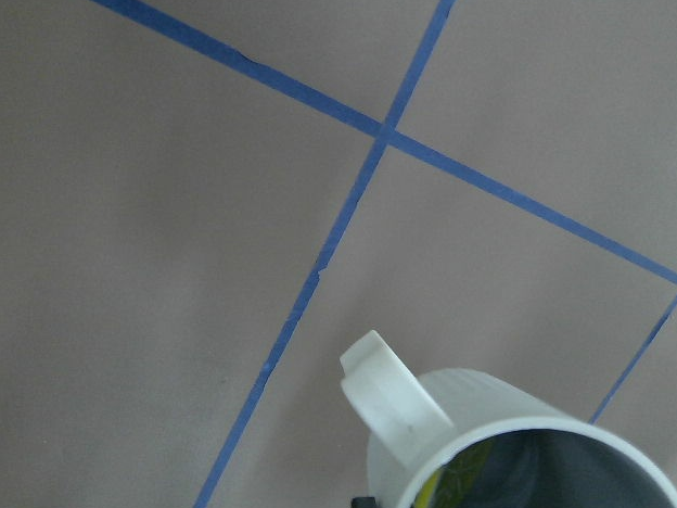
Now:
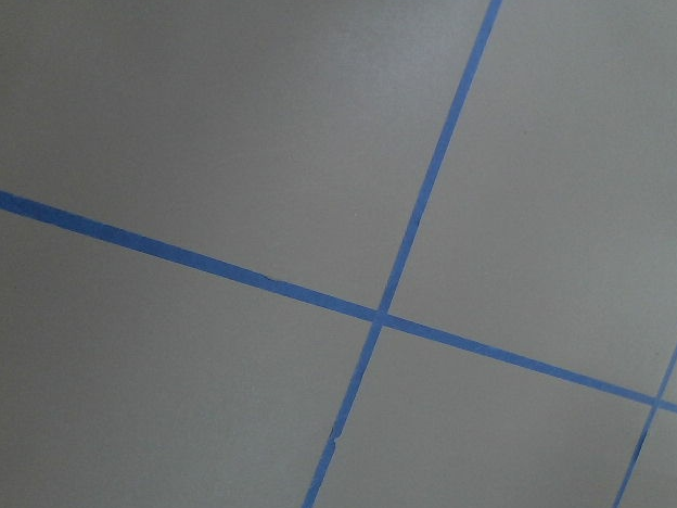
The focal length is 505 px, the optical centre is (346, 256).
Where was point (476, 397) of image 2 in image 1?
[488, 248]
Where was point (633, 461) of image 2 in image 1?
[646, 342]
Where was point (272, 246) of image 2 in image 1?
[254, 13]
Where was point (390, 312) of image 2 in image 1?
[397, 128]
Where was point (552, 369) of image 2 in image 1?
[580, 228]
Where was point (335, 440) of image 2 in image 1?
[320, 272]
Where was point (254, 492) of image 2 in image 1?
[223, 315]
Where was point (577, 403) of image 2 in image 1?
[600, 271]
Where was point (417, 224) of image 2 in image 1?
[446, 13]
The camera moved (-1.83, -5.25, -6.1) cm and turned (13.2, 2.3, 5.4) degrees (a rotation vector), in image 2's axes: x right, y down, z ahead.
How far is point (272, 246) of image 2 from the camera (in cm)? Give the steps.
In image 1: (254, 13)
Lens distortion: small
With the camera's turn undone = (254, 13) rotated by (-13.2, -2.3, -5.4) degrees = (225, 152)
Shift in y = 152 - 246 = -94 px
Pixels from centre = 152 - 256 = -104 px
Depth = (focal length * move down - pixels from centre * move ahead) / shift = (505 * (-5.25) - (-104) * (-6.1)) / (-94) = (-2651.25 - 634.4) / (-94) = -3285.65 / (-94) = 35.0 cm
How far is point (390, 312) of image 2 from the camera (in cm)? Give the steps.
In image 1: (397, 128)
Lens distortion: small
With the camera's turn undone = (397, 128) rotated by (-13.2, -2.3, -5.4) degrees = (369, 244)
Shift in y = 244 - 312 = -68 px
Pixels from centre = 244 - 256 = -12 px
Depth = (focal length * move down - pixels from centre * move ahead) / shift = (505 * (-5.25) - (-12) * (-6.1)) / (-68) = (-2651.25 - 73.2) / (-68) = -2724.45 / (-68) = 40.1 cm
